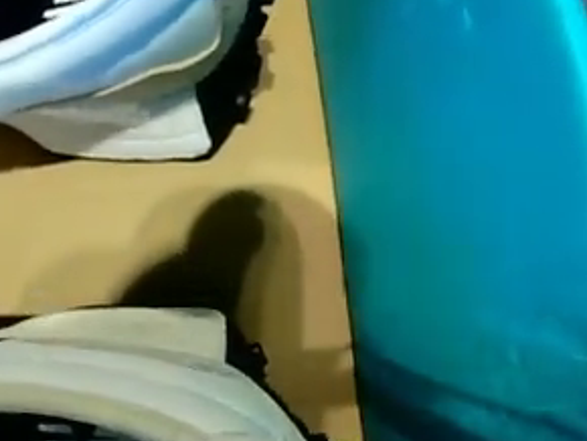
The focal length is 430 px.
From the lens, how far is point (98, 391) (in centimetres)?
6.9

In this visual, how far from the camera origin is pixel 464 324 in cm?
10.3

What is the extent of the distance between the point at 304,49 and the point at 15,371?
182 millimetres

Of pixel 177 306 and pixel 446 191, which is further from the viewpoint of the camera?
pixel 177 306

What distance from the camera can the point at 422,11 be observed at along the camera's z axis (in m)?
0.108

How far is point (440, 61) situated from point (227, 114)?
3.76 inches

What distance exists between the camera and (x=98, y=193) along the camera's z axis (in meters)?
0.170

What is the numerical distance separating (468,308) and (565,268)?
0.036 metres

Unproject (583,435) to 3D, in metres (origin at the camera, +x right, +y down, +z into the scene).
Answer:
(0.057, 0.039, 0.061)

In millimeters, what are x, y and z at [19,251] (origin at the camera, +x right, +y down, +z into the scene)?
(-120, 9, 159)

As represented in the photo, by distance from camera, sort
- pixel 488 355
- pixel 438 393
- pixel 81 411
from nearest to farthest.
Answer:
1. pixel 81 411
2. pixel 488 355
3. pixel 438 393

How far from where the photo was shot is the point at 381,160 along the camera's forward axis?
14.4 cm

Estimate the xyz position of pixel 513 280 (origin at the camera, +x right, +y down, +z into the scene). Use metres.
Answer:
(0.048, 0.012, 0.084)

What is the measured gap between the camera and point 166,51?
111 mm

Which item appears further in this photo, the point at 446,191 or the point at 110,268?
the point at 110,268

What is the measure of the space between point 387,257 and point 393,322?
2.3 cm

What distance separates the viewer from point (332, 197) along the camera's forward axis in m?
0.190

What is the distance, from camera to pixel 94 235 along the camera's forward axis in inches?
6.57

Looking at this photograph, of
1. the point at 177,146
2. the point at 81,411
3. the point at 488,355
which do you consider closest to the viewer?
the point at 81,411

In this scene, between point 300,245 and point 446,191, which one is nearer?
point 446,191

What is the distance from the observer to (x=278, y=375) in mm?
173

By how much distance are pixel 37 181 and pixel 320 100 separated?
13.4 cm

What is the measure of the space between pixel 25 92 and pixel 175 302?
0.104 meters
